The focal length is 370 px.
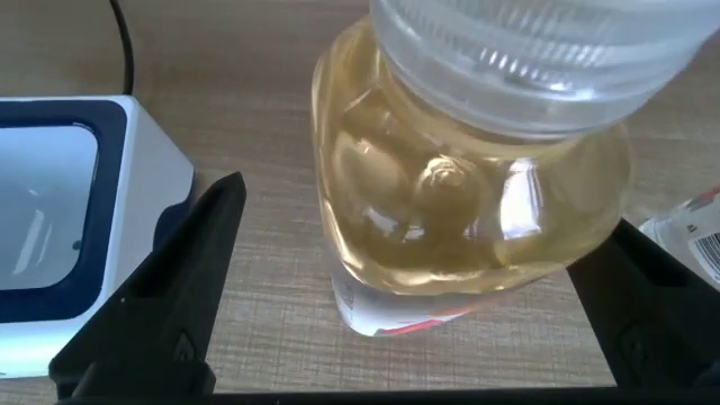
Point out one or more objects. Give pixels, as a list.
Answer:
- yellow bottle (450, 225)

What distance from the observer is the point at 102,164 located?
0.149 meters

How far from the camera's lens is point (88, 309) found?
128mm

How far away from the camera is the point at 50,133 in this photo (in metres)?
0.159
